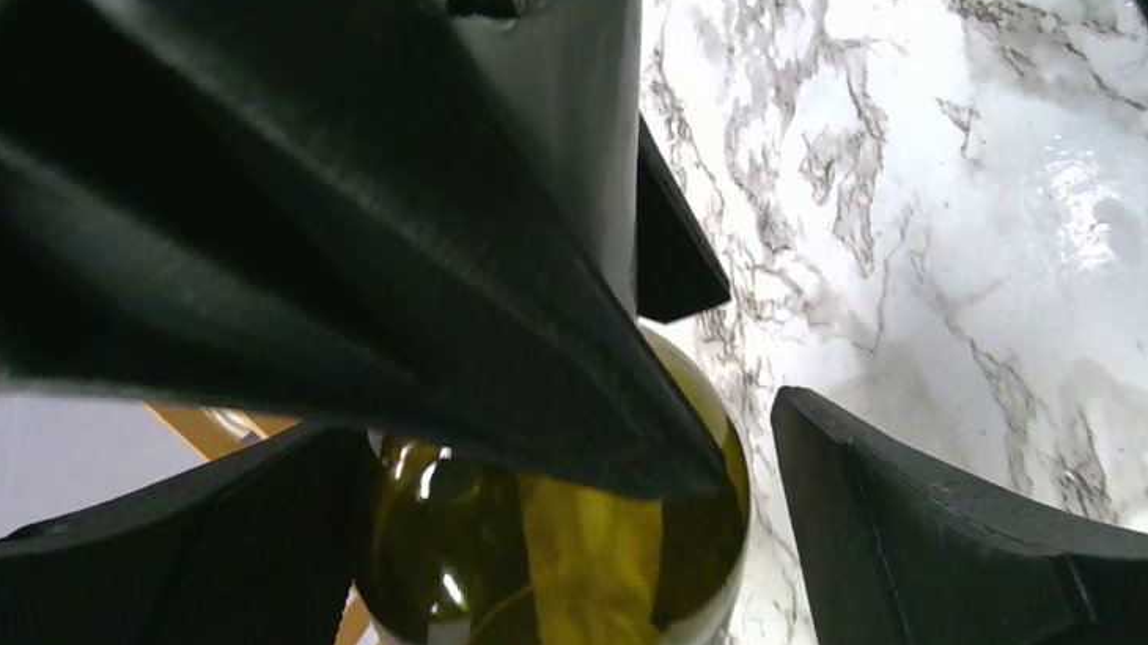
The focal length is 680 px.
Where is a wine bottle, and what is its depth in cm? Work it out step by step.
Location: (541, 581)
Endpoints: (373, 508), (749, 508)
Size in pixels = 749 - 373 = 376 px
True size ≈ 6.2 cm
Depth = focal length * true size / size in pixels = 680 * 6.2 / 376 = 11.2 cm
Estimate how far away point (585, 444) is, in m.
0.081
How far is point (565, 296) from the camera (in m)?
0.066
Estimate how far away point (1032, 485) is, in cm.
23.1
